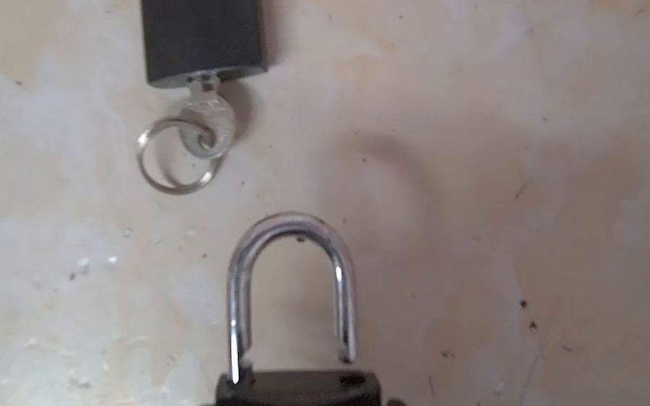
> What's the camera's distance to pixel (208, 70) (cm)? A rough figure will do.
12
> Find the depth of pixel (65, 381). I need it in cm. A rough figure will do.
13
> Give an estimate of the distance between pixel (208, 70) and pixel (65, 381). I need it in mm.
89
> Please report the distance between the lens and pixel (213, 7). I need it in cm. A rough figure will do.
12
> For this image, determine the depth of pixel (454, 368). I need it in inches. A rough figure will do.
5
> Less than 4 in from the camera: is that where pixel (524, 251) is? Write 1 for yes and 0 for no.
0
